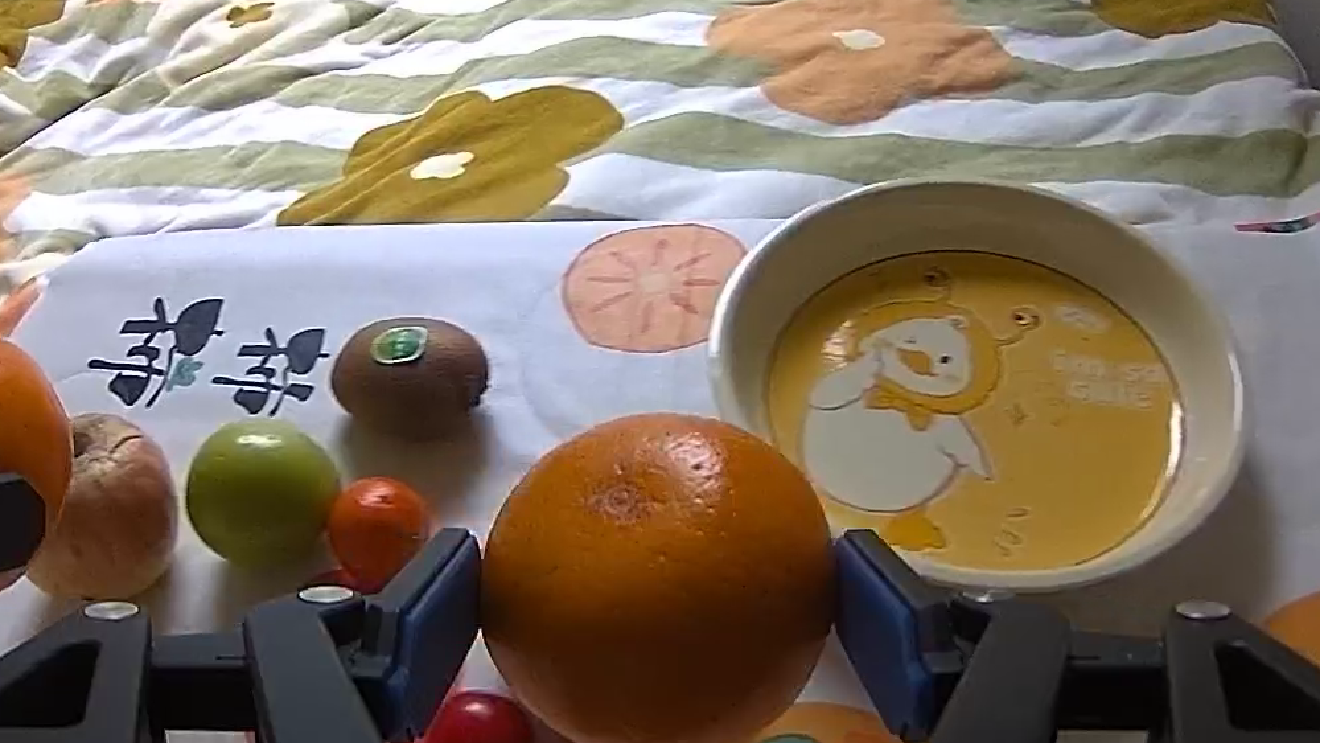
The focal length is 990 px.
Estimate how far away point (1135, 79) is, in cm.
82.5
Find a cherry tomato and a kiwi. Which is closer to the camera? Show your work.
Cherry tomato: at (481, 742), depth ≈ 26.1 cm
Kiwi: at (408, 368), depth ≈ 35.4 cm
Compare the depths: 26.1 < 35.4
Closer: cherry tomato
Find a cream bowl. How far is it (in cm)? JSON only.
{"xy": [1218, 348], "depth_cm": 32.5}
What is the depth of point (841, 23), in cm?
93.8
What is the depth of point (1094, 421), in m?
0.339
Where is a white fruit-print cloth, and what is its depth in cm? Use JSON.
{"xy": [637, 295], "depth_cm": 42.1}
